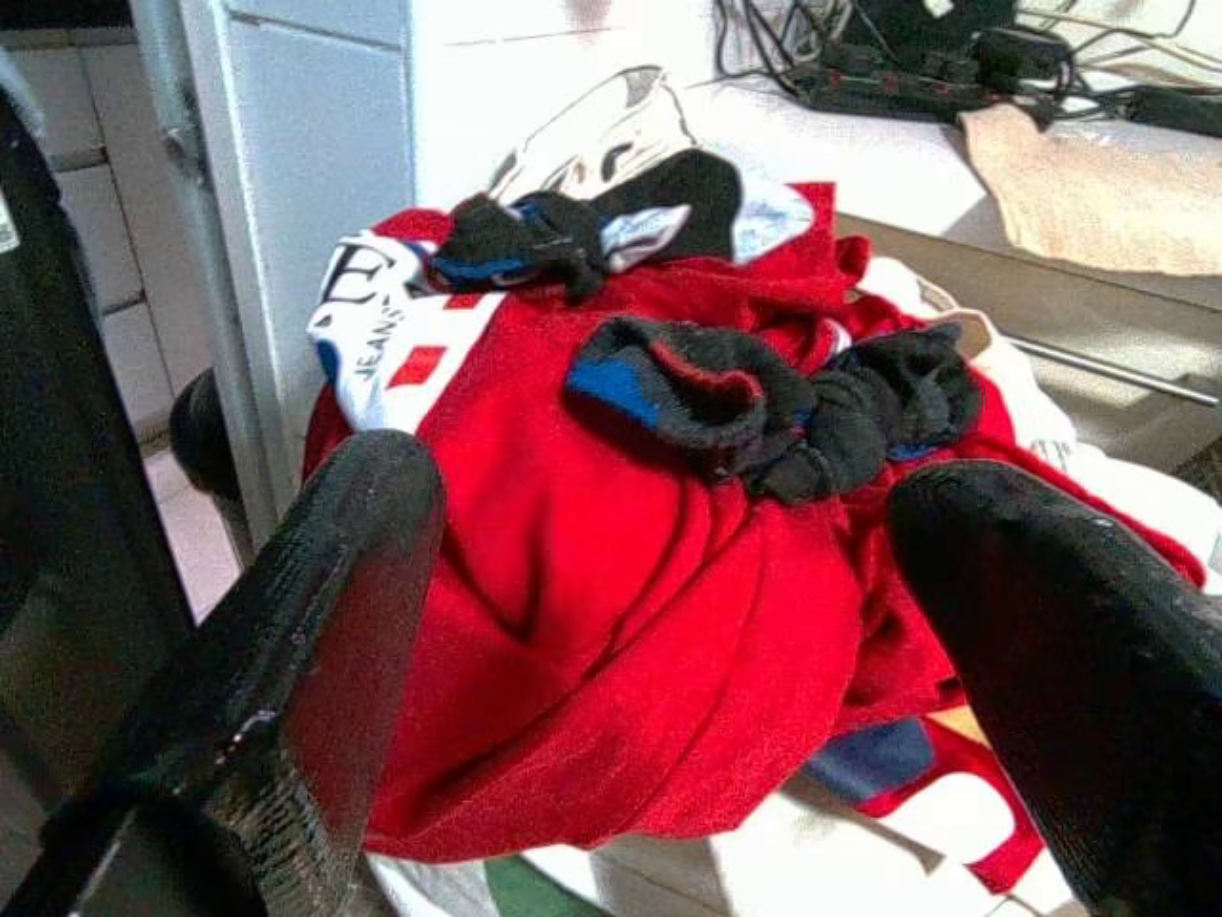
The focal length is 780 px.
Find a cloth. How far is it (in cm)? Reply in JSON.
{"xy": [638, 625], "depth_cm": 20.3}
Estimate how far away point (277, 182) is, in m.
0.465
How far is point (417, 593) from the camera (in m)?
0.091
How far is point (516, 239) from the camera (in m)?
0.286
